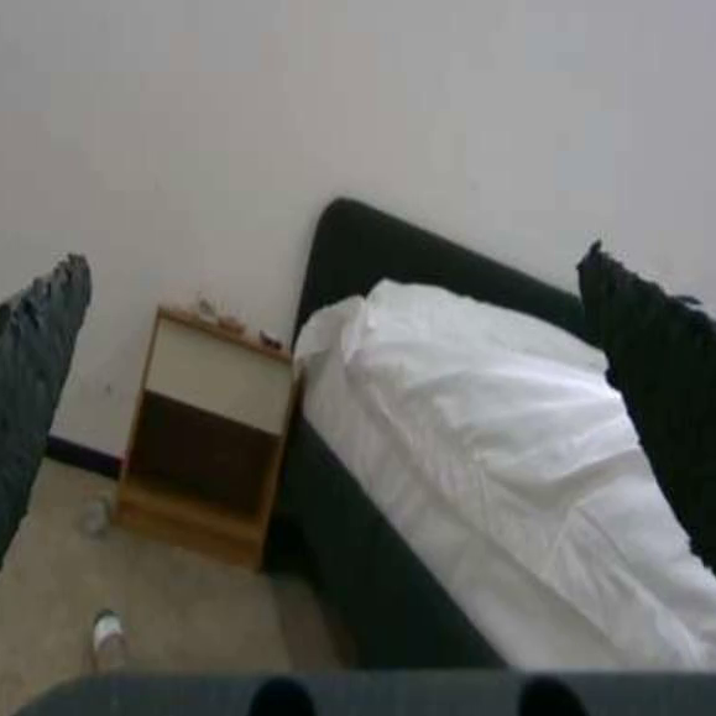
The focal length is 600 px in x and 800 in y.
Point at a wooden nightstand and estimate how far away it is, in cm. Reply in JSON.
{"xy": [215, 401], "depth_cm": 154.1}
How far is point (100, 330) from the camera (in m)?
1.786
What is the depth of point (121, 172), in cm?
179.7
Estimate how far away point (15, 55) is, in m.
1.737
